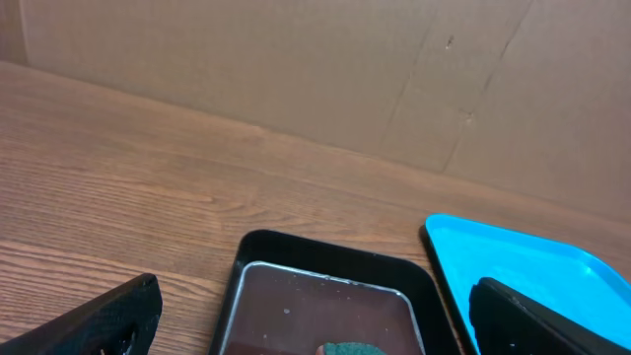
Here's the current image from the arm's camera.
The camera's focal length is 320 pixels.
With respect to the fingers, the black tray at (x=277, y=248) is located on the left.
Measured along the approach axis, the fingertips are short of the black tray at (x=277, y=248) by 0.179 metres.
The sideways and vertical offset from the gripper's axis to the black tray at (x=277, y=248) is 0.038 metres left and 0.125 metres down.
